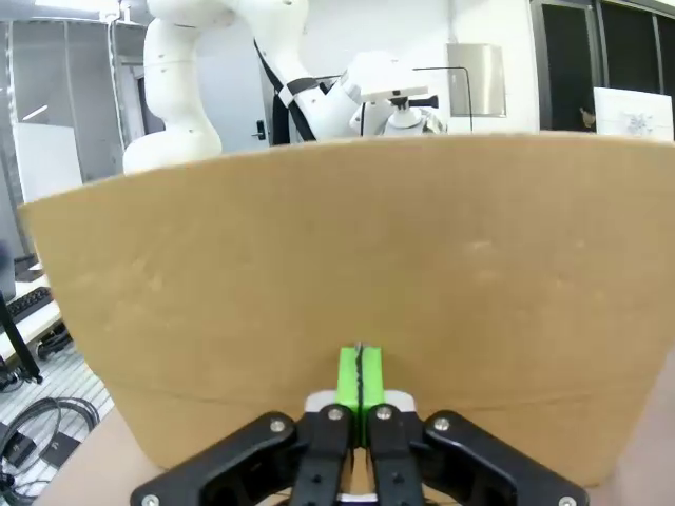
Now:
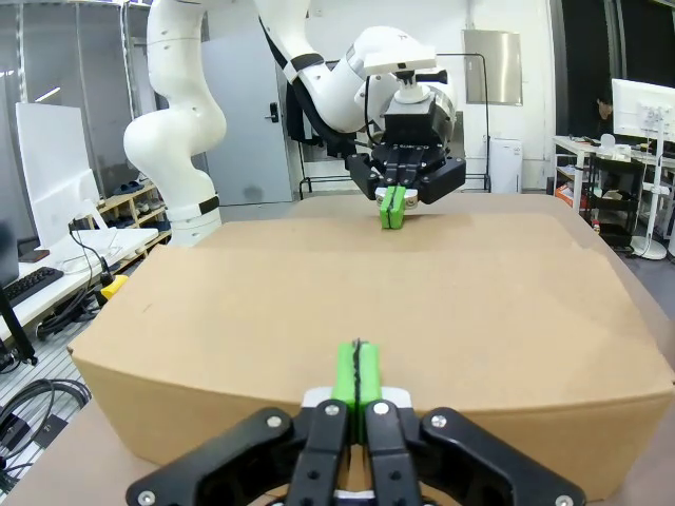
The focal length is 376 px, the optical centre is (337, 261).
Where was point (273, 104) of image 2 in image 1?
[260, 122]
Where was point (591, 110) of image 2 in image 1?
[574, 119]
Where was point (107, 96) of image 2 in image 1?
[95, 115]
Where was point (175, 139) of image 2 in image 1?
[174, 161]
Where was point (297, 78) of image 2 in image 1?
[293, 102]
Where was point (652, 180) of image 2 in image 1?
hidden
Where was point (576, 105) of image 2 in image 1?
[559, 115]
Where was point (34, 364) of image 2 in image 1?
[39, 382]
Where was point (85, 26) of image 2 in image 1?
[74, 45]
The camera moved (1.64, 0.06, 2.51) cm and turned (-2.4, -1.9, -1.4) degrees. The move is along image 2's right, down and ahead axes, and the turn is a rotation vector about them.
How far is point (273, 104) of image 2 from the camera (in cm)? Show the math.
In image 1: (260, 122)
Lens distortion: too large to triangulate
Depth by eye ≈ 353.2 cm
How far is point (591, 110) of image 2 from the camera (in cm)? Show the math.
In image 1: (574, 119)
Lens distortion: too large to triangulate
Depth by eye ≈ 299.9 cm
